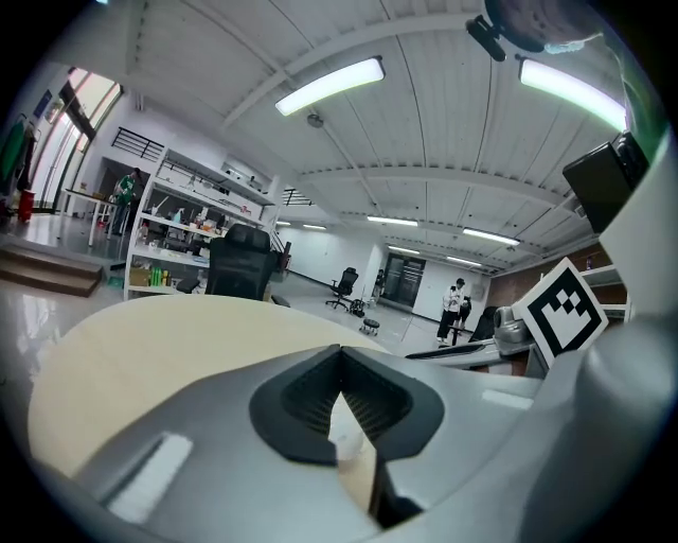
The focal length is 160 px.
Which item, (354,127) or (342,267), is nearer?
(354,127)

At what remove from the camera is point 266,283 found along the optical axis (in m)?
1.192

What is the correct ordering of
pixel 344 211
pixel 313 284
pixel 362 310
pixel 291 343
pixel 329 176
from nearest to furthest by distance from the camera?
pixel 291 343
pixel 329 176
pixel 362 310
pixel 344 211
pixel 313 284

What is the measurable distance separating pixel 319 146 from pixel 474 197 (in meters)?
2.792

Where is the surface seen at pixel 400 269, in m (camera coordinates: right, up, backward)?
(2.161, -0.083, -5.083)

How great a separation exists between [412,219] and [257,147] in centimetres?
388.1

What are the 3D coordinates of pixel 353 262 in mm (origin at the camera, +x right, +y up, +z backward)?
(535, 154, -4919)

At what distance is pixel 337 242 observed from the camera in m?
5.160

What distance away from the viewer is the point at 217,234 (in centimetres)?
192.6

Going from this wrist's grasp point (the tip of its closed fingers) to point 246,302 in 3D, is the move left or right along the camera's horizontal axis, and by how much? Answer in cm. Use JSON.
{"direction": "left", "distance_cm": 45.7}

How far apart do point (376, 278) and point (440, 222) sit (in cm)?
251.5

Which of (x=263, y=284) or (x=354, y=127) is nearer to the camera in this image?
(x=263, y=284)

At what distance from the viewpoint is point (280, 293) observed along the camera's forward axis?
378.6 cm

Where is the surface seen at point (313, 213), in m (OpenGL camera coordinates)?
(-0.742, 1.734, -4.961)

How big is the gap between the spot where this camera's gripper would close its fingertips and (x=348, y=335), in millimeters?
674

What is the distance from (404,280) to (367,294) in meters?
1.363

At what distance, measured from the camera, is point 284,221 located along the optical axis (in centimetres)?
550.5

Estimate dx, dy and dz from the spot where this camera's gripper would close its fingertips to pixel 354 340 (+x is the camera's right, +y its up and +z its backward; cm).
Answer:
(7.5, -28.0, -57.1)

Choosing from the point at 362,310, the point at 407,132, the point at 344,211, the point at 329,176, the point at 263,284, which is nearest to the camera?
the point at 263,284

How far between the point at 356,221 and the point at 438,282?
3379 mm

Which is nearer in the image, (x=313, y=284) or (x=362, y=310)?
(x=362, y=310)

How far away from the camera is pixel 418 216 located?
3652 millimetres

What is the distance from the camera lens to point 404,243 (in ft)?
16.117

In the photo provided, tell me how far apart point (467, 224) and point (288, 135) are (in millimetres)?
4099

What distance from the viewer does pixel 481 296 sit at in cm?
421.8

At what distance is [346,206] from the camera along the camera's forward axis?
172.38 inches

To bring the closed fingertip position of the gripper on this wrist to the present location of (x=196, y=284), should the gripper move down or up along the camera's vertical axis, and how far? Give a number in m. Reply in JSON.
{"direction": "down", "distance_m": 0.044}
